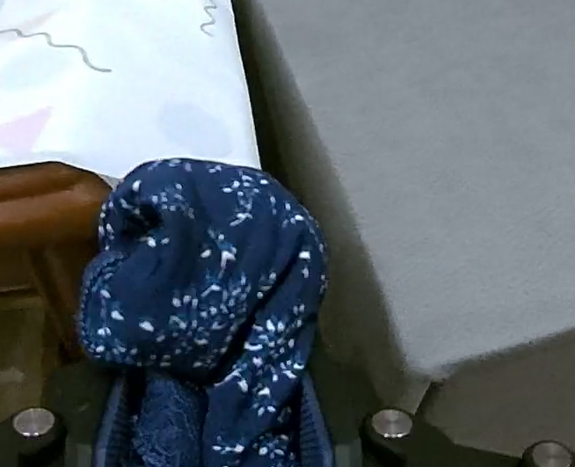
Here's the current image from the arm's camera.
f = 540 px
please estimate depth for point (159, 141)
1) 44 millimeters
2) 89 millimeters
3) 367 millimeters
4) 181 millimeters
4) 181 millimeters
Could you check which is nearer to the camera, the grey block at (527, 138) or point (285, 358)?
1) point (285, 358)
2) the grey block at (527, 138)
1) point (285, 358)
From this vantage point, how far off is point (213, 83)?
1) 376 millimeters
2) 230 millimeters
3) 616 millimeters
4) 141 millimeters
2) 230 millimeters
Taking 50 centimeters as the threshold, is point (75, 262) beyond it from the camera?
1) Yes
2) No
2) No
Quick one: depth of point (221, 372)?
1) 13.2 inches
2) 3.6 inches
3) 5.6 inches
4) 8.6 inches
2) 3.6 inches
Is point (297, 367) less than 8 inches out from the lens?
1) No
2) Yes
2) Yes
